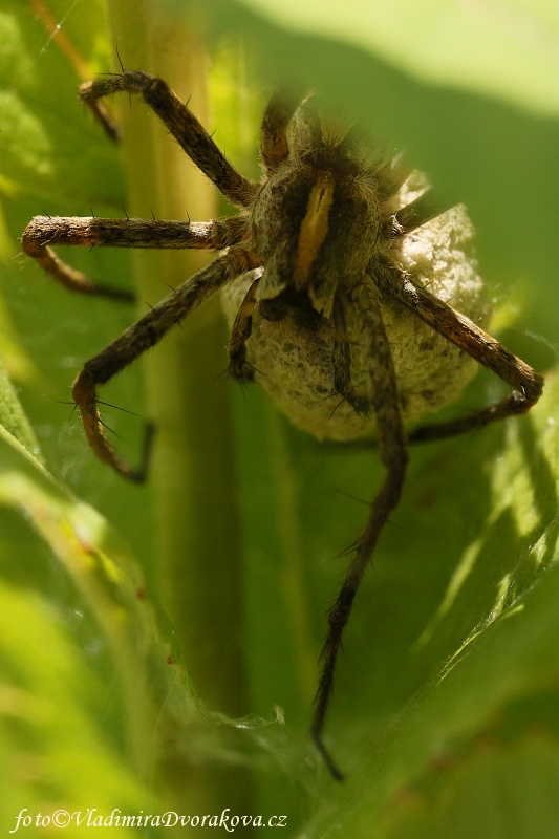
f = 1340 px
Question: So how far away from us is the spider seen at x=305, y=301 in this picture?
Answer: roughly 46 millimeters

